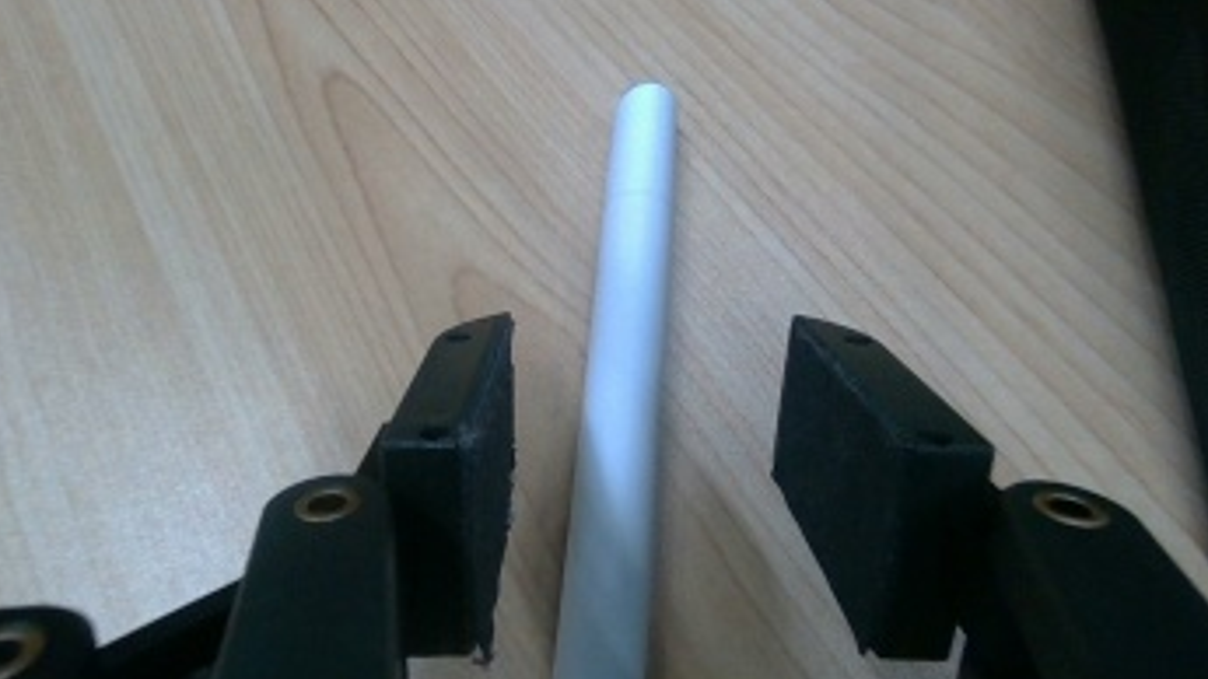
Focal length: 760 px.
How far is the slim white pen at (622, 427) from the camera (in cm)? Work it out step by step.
Real size ≈ 1.2 cm
Opposite edges: (582, 423), (659, 431)
Apparent size = √((659 − 582)² + (431 − 423)²) = 77 px
Distance from the camera = focal length × real size ÷ apparent size = 760 × 1.2 ÷ 77 = 11.8 cm
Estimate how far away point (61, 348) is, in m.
0.131
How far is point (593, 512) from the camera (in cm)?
11.1
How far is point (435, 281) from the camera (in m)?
0.139
